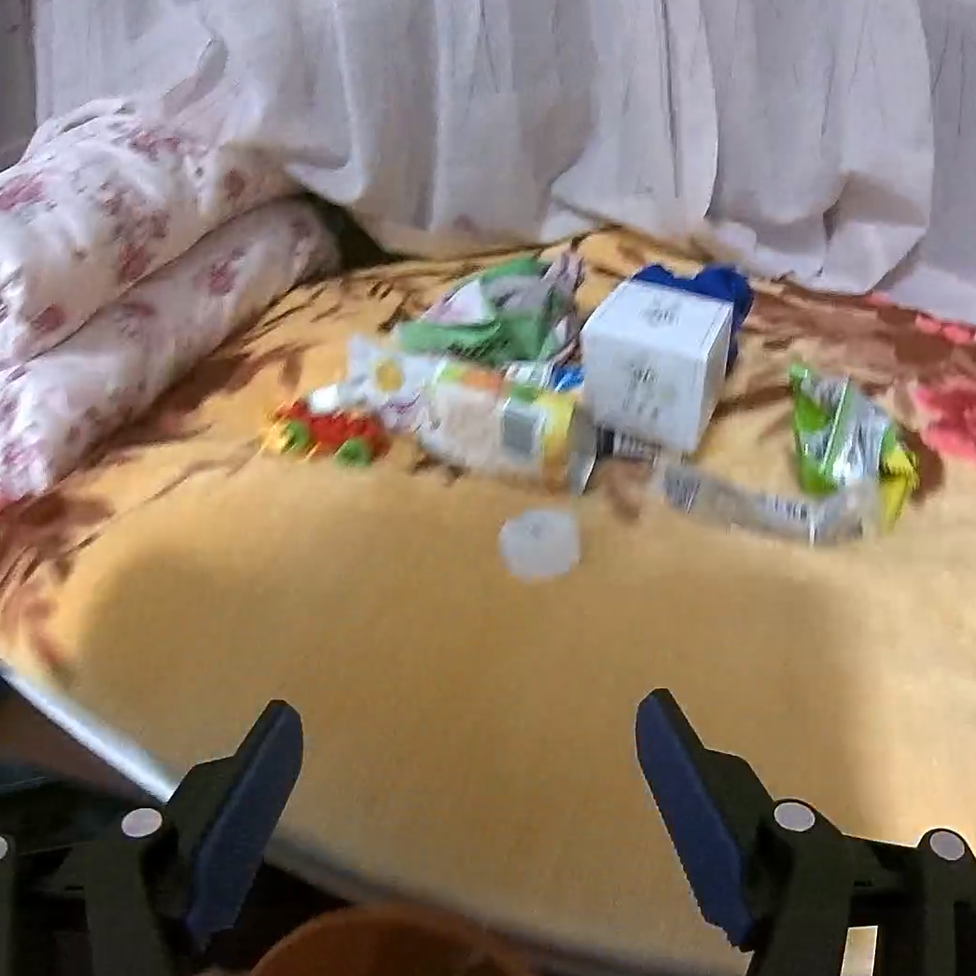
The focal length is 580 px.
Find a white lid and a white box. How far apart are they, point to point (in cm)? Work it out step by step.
White lid: pixel (540, 545), depth ≈ 22.8 cm
White box: pixel (657, 363), depth ≈ 24.6 cm
Gap across the image ≈ 10.4 cm
Depth gap = 24.6 − 22.8 = 1.8 cm
Distance = √(gap across the image² + depth gap²) = √(10.4² + 1.8²) = 10.6 cm
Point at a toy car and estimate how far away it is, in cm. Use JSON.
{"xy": [330, 433], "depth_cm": 33.4}
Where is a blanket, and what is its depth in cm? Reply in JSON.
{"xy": [559, 662], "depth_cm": 19.0}
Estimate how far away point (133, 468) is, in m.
0.364
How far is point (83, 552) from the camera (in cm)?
28.4
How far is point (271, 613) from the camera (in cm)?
22.6
